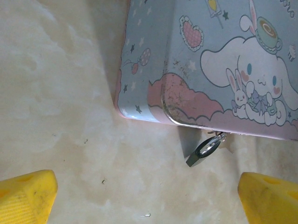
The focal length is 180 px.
Compute the up-down displacement of the pastel-blue rectangular cartoon tin @ 209,61 from the gripper's pointing axis in the gripper's own frame. (Unit: cm)
Answer: Up 5.2 centimetres.
Tell me how far into the scene the small dark blocky padlock @ 204,151 sits, measured from the camera. (Unit: cm)
Answer: Around 16.3 centimetres.
Which side of the fingers is the small dark blocky padlock @ 204,151 on, and how far over (cm)?
Answer: Right 4.8 centimetres.
How far to the left or right of where the gripper is pointing is the pastel-blue rectangular cartoon tin @ 209,61 (cm)?
Answer: Right 3.4 centimetres.
how far is the pastel-blue rectangular cartoon tin @ 209,61 in front of gripper along the direction its pointing
(Unit: cm)
Answer: Around 4.1 centimetres.
